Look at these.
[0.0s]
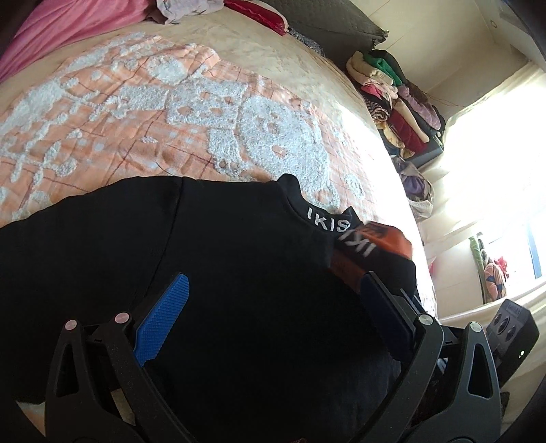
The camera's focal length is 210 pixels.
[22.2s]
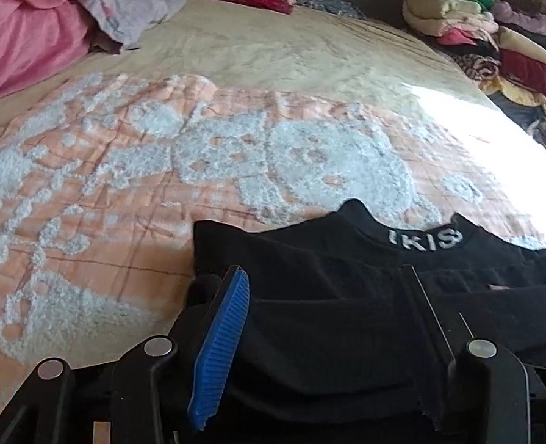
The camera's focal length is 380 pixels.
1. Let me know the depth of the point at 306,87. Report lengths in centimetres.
64.6
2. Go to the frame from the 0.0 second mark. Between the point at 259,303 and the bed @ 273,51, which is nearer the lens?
point at 259,303
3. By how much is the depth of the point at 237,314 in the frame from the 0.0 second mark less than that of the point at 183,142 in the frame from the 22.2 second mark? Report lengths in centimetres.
26.1
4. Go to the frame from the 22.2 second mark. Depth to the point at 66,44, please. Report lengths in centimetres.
52.6
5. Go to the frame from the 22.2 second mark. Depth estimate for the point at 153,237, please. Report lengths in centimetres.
29.0
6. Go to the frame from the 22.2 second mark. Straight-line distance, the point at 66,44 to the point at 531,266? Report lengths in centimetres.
75.1
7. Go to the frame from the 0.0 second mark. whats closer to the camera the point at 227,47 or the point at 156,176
point at 156,176
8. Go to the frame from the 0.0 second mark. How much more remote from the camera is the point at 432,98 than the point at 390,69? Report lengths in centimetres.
32.0
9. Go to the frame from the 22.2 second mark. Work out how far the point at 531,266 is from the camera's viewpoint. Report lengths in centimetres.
32.9
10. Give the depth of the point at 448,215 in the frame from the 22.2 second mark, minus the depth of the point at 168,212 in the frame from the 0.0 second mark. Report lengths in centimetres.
25.4
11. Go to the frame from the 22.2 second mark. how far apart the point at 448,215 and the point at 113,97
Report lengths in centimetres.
45.5
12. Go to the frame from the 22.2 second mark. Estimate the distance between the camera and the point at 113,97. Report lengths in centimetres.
46.0
